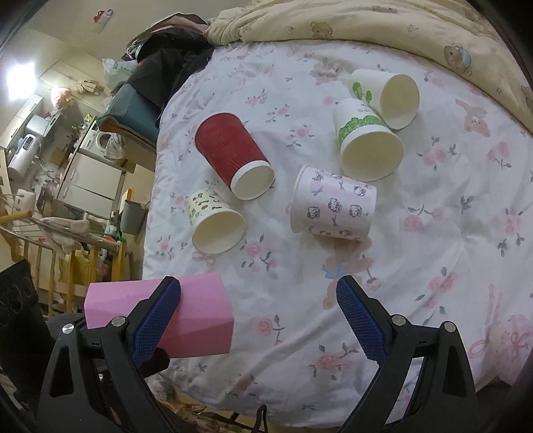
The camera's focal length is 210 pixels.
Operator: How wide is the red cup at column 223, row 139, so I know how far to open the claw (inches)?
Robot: That'd be about 2.6 inches.
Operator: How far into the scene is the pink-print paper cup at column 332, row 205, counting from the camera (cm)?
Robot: The pink-print paper cup at column 332, row 205 sits about 16.2 centimetres away.
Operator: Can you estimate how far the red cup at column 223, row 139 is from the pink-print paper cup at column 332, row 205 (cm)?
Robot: It's about 18.0 centimetres.
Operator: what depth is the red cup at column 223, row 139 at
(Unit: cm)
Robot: Roughly 26.4 centimetres from the viewpoint.
